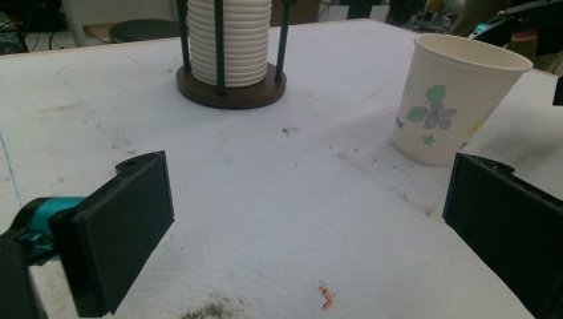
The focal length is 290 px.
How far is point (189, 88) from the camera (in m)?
0.25
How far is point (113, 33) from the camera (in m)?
1.01
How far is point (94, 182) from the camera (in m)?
0.16
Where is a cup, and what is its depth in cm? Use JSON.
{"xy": [466, 72], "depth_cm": 17.2}
